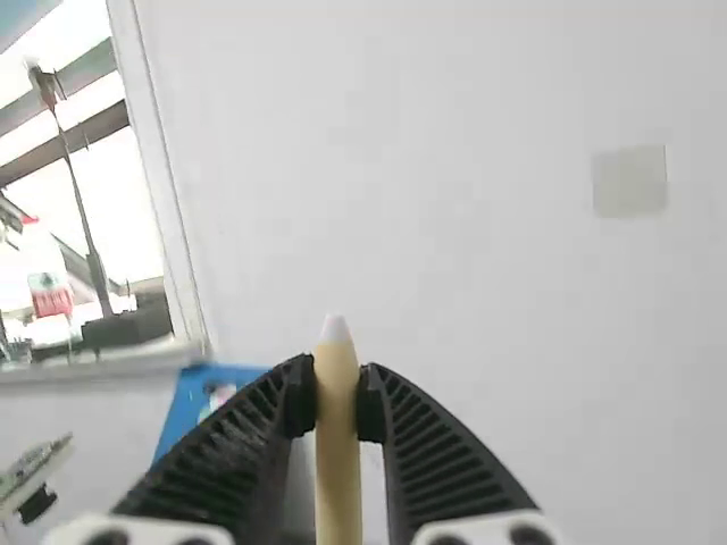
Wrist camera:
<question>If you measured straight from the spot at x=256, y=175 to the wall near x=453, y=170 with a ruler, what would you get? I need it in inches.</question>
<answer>10.0</answer>
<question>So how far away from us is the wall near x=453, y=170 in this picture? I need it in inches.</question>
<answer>20.2</answer>
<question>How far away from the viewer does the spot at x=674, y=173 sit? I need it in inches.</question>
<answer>16.7</answer>
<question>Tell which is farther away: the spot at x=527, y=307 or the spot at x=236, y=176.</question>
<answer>spot at x=236, y=176</answer>
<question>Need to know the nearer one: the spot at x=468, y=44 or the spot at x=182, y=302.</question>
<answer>spot at x=468, y=44</answer>
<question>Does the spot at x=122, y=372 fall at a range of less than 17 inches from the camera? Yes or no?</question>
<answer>No</answer>
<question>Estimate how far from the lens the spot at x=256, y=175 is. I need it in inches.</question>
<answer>24.8</answer>
